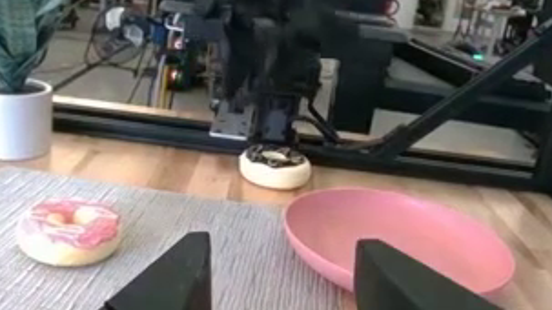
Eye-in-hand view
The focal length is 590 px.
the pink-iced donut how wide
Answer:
8.4 centimeters
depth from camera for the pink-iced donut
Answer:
48.6 centimeters
